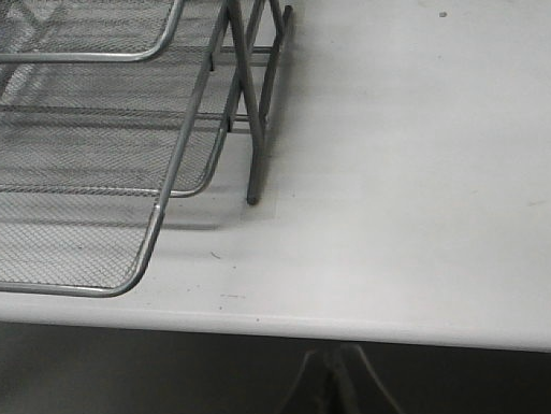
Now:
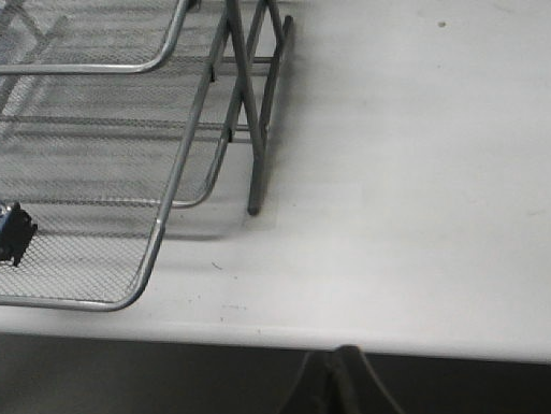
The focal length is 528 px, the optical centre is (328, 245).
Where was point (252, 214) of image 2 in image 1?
[252, 204]
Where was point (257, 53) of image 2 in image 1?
[256, 42]
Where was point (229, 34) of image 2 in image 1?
[228, 24]
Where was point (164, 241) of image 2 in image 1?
[163, 230]
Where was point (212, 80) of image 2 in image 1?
[211, 69]
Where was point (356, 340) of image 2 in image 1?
[355, 329]
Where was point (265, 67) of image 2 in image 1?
[265, 57]
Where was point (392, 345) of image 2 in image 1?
[390, 335]
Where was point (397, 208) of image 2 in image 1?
[396, 198]
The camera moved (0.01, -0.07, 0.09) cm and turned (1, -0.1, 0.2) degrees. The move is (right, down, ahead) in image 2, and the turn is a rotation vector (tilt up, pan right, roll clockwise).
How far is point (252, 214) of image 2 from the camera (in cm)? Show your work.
Same point in image 1: (252, 204)
Lens distortion: small
With the camera's turn undone = (252, 204) rotated by (-1, 0.1, -0.2) degrees = (253, 214)
Disparity in x = 253 - 252 = 1 px, too small to triangulate
Depth ≈ 46.6 cm
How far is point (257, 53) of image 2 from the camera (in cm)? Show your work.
Same point in image 1: (256, 42)
Lens distortion: small
With the camera's turn undone = (256, 42) rotated by (-1, 0.1, -0.2) degrees = (257, 53)
Disparity in x = 257 - 257 = 0 px, too small to triangulate
Depth ≈ 56.7 cm
